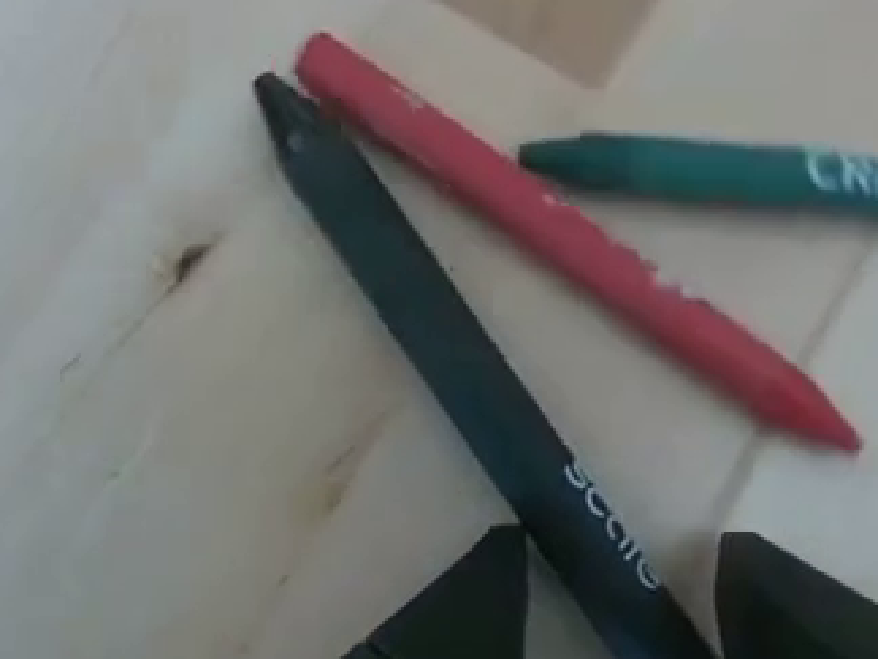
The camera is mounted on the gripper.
**How much should the claw move across and up or down to aim at the black pen seen at (x=586, y=546)?**
Left: 0.5 cm and up: 1.1 cm.

